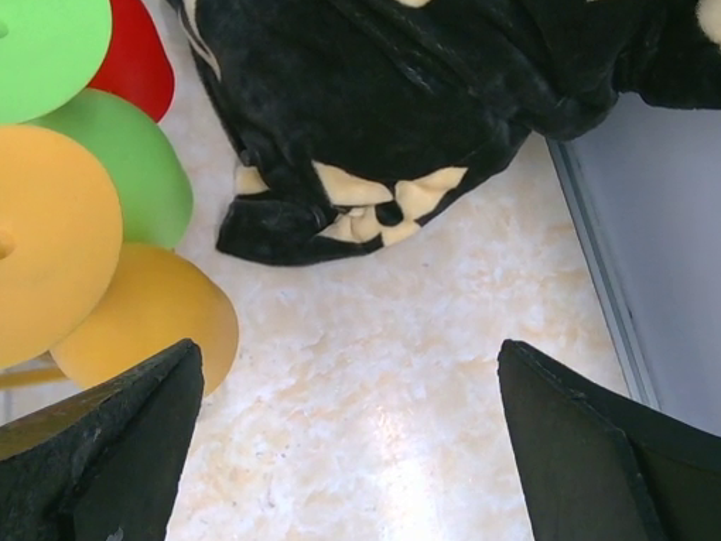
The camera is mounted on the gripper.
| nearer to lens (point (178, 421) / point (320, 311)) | point (178, 421) |
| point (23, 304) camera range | 0.154 m |
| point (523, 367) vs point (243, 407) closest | point (523, 367) |
